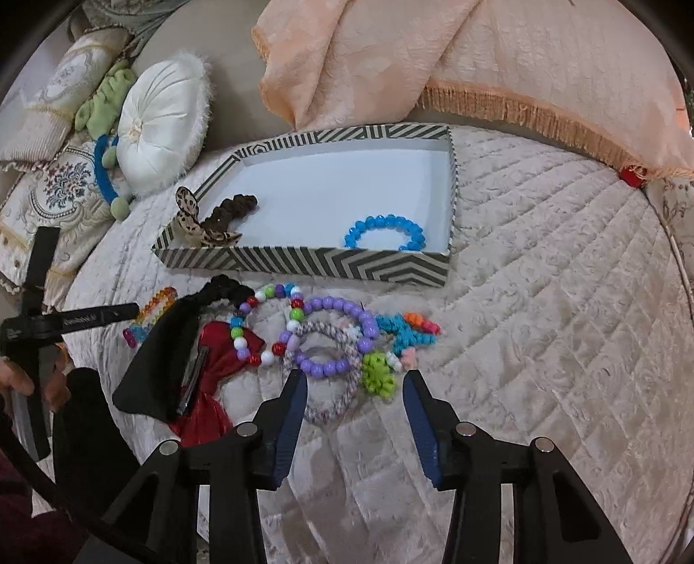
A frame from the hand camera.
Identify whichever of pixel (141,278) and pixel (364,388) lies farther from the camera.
Pixel (141,278)
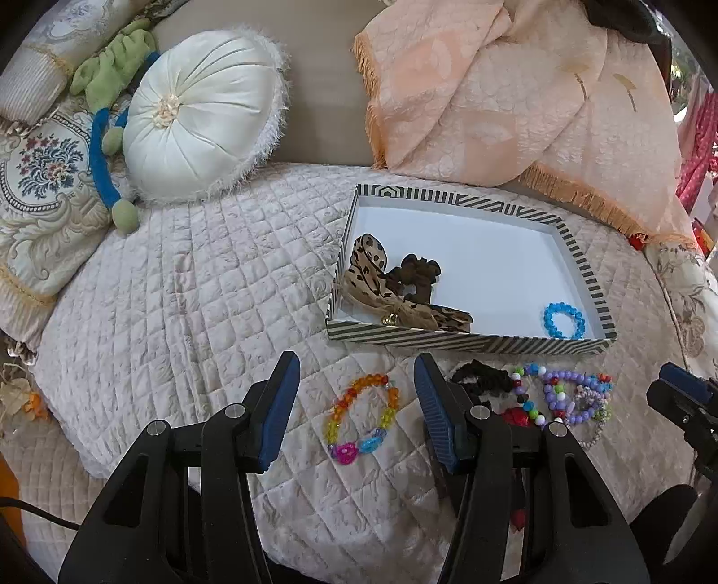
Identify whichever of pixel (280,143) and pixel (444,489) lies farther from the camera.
Pixel (280,143)
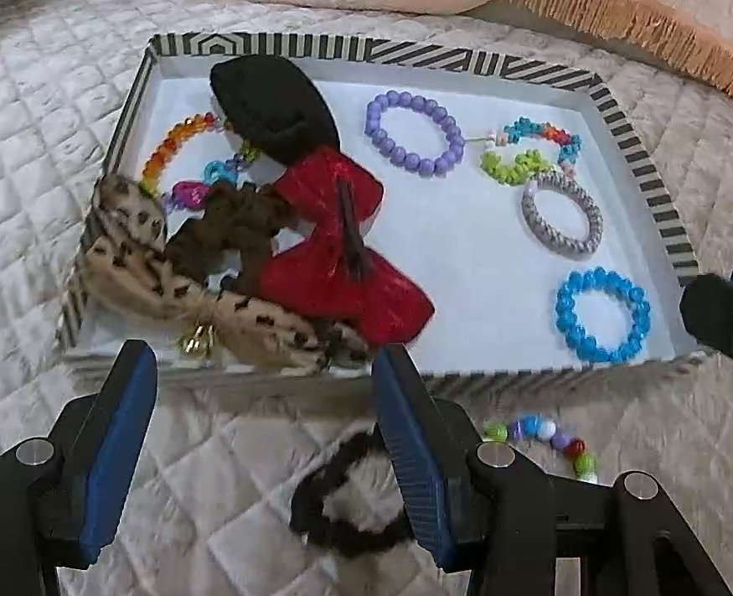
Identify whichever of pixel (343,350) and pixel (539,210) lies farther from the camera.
Pixel (539,210)
